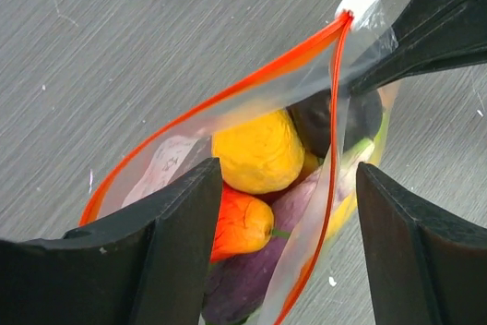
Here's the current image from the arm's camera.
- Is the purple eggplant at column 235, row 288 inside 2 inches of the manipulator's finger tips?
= Nope
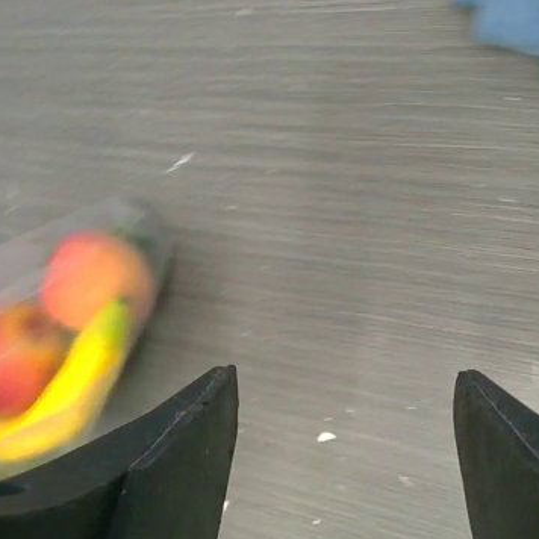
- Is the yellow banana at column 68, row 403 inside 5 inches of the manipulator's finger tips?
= Nope
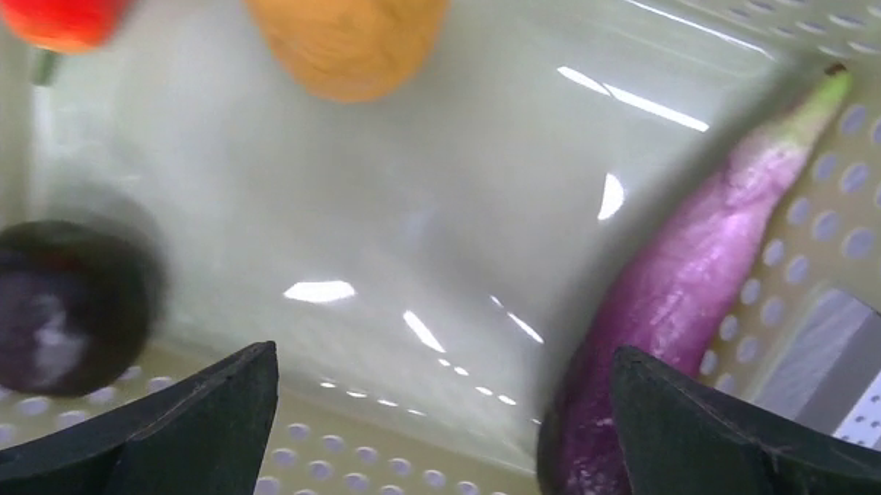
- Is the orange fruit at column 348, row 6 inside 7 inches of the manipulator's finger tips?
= Yep
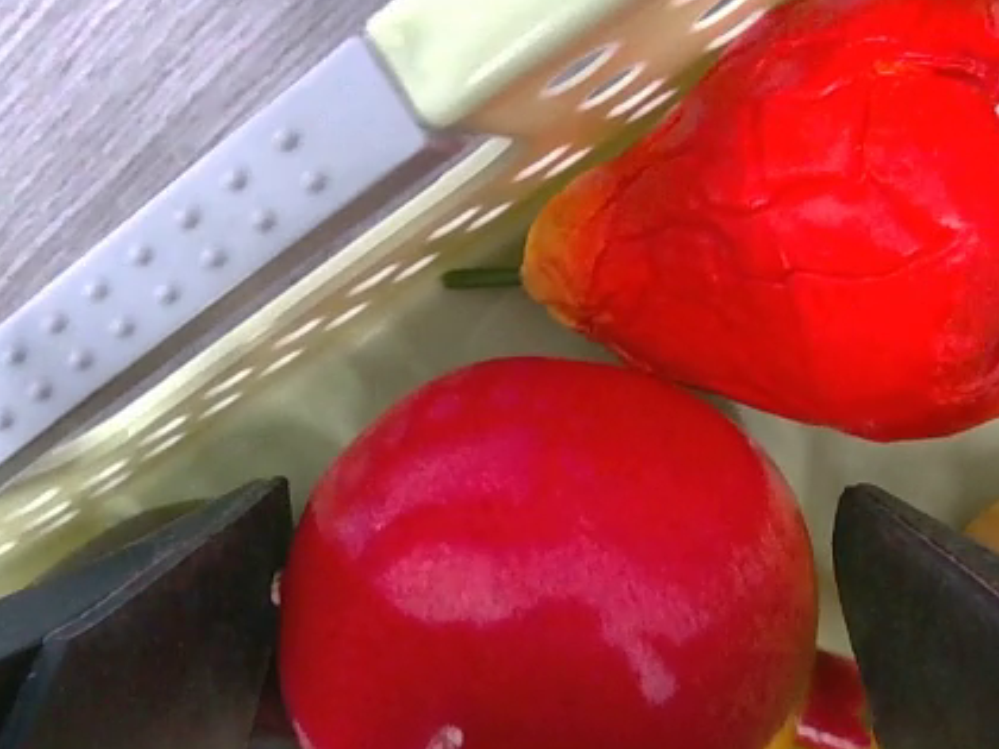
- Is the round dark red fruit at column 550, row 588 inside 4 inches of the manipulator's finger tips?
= Yep
